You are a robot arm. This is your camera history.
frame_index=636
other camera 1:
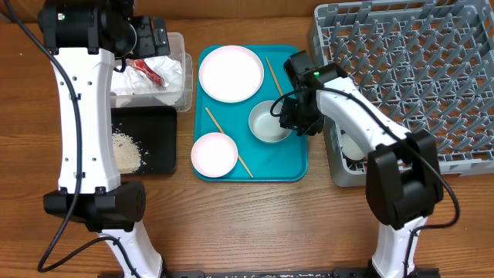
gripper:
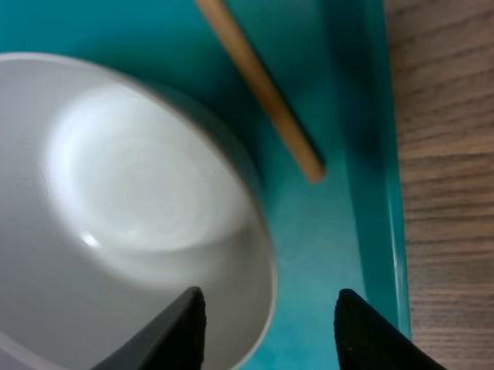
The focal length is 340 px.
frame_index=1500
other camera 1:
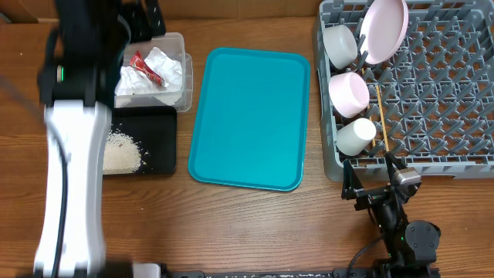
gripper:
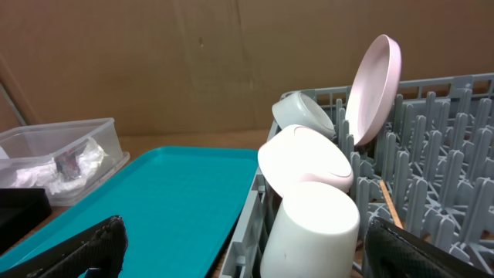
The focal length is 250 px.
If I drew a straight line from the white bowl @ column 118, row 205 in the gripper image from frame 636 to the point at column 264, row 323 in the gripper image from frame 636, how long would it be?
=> I'd say 0.082 m.
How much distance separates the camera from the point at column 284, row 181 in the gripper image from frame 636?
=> 0.132 m, roughly.
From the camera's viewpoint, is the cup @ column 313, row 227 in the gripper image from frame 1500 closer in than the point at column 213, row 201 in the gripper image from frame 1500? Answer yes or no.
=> yes
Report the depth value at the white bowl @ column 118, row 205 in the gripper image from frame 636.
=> I'd say 0.148 m.
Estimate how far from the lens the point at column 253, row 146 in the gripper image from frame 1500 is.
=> I'd estimate 0.575 m.
